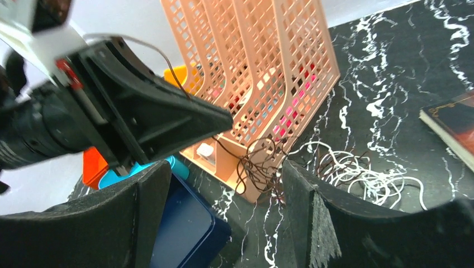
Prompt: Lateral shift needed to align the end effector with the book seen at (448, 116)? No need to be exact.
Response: I'd say 31 centimetres to the right.

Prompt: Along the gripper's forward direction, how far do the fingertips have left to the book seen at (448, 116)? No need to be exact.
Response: It's 15 centimetres.

